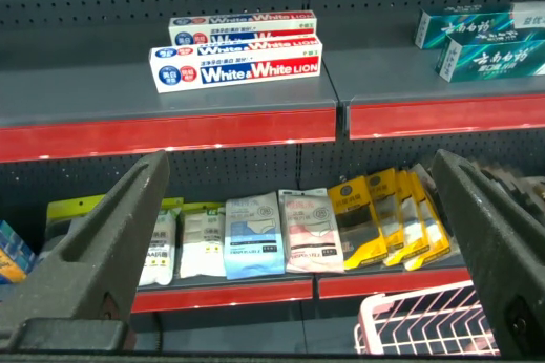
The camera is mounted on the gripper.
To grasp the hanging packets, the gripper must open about 0.12 metres.
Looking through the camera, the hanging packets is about 0.72 metres away.
